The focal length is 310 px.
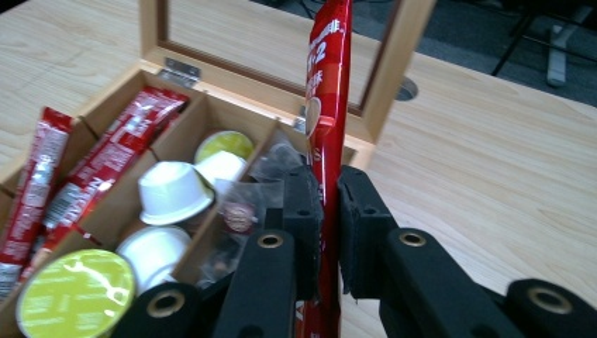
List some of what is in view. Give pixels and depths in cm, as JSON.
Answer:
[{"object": "box", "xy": [151, 42], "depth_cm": 27.0}, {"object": "sachet", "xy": [331, 106], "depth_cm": 9.6}]

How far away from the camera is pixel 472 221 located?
28.6 cm

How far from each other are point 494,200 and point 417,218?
86 mm

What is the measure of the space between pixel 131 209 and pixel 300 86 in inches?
6.23

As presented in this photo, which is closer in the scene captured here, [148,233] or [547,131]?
[148,233]

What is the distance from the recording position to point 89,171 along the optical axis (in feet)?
0.78

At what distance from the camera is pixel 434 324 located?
50mm

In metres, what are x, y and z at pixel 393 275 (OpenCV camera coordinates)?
(0.021, 0.023, 0.068)

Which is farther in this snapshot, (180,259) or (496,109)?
(496,109)

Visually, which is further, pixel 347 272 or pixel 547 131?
pixel 547 131

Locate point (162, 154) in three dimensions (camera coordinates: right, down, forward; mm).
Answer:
(-104, -12, 234)

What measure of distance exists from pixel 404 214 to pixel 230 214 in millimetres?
172

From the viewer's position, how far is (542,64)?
4.881 feet

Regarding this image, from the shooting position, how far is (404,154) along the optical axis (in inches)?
12.86

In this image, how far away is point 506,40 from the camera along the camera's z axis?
159.1 cm

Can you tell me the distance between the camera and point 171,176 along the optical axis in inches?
8.25

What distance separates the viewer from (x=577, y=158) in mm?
335

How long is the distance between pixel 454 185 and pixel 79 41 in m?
0.50
